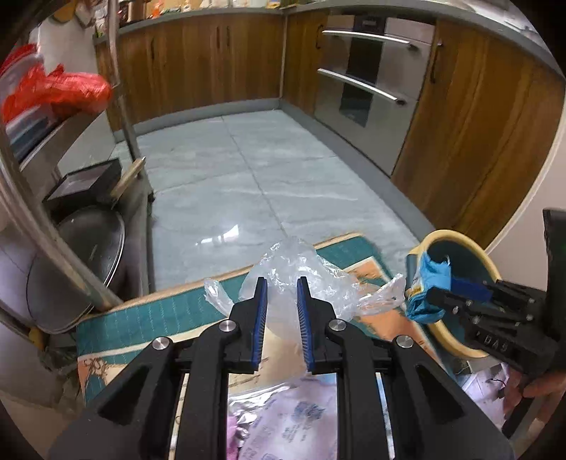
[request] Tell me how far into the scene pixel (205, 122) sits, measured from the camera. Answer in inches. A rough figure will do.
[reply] 48 in.
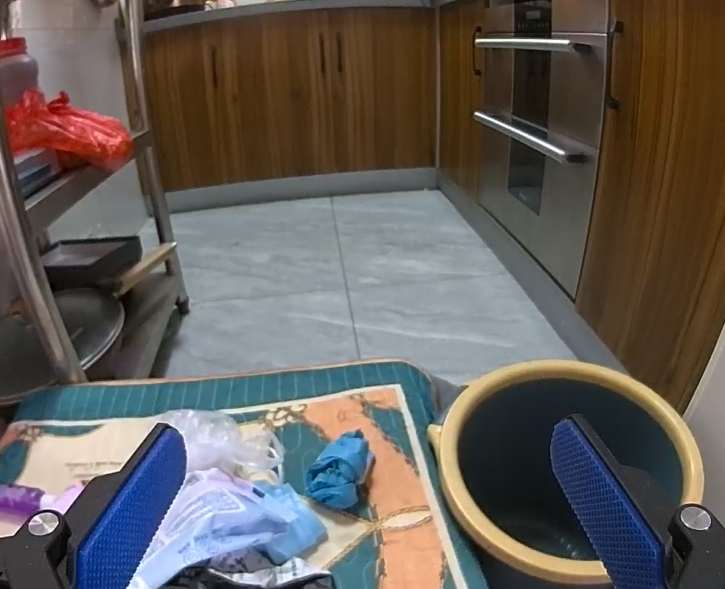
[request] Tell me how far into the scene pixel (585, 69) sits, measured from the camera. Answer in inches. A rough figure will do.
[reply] 27 in.
